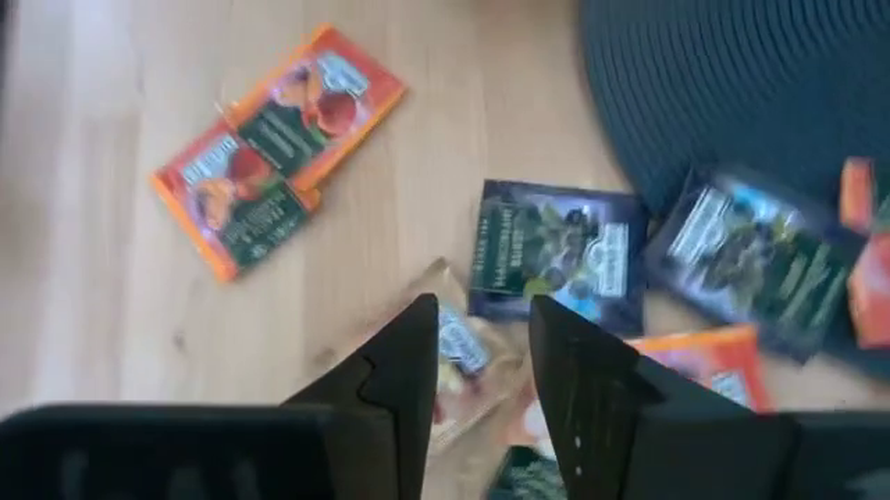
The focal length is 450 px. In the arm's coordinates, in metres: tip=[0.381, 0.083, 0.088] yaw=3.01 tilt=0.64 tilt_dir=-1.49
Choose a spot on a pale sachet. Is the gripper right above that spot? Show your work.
Pale sachet: at (452, 334)
Where the gripper would land: (500, 347)
Error right in the image ≈ -0.021 m
Error up in the image ≈ 0.005 m
Image right, in the arm's axes = (cos(yaw), sin(yaw)) = (cos(3.01), sin(3.01)) = (-0.991, 0.131)
Image up, in the arm's axes = (-sin(yaw), cos(yaw)) = (-0.131, -0.991)
Move = error right · image right + error up · image up = -0.021 · (-0.991, 0.131) + 0.005 · (-0.131, -0.991) = (0.020, -0.008) m
New position = tip + move = (0.381, 0.083) + (0.020, -0.008) = (0.401, 0.075) m
Length of the move = √(0.020² + (-0.008)²) = 0.022 m
Lined up (within 0.02 m)? 0.022 ≥ 0.02, so no
